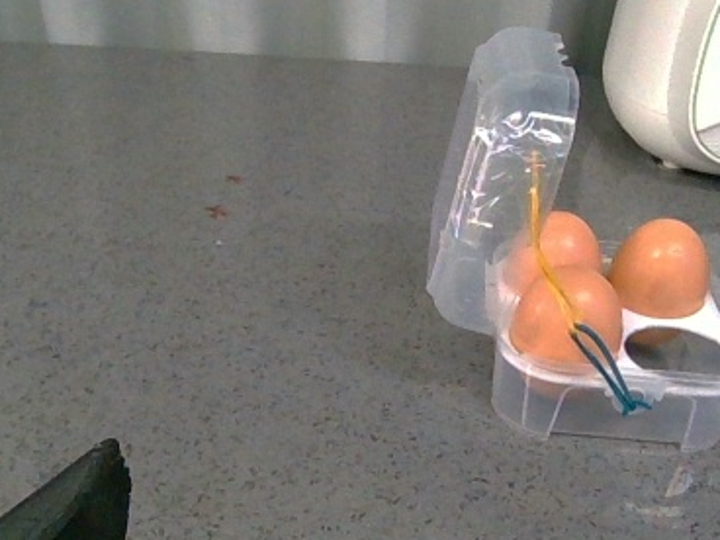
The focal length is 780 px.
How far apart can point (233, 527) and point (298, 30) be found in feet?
1.916

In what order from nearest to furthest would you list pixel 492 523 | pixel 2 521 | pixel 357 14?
pixel 2 521
pixel 492 523
pixel 357 14

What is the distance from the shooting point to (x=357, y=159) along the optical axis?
21.80 inches

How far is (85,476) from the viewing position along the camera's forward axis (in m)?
0.089

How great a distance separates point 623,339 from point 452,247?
3.28 inches

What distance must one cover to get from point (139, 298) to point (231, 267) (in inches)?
2.04

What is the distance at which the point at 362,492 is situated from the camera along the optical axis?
27.8 centimetres

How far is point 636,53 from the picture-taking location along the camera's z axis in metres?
0.537

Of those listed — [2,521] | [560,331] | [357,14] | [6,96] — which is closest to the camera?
[2,521]

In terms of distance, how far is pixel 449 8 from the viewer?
739 millimetres

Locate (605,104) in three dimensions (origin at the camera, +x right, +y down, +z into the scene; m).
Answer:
(0.220, -0.148, 0.700)

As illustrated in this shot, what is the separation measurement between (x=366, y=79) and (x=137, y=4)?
0.747 ft

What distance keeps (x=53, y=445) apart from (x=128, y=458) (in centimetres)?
3.0

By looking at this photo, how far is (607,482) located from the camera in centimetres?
28.6

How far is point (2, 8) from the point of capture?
75.4 centimetres

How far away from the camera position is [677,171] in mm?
559

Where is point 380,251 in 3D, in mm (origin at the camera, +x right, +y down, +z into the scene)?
(12, -10, 435)

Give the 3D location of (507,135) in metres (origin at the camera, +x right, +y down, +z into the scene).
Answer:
(0.048, -0.043, 0.256)

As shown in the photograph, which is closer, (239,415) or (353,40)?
(239,415)

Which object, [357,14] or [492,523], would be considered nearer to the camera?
[492,523]

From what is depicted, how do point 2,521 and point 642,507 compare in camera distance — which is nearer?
point 2,521

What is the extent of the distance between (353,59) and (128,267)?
425 mm

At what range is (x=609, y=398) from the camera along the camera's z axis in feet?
0.960
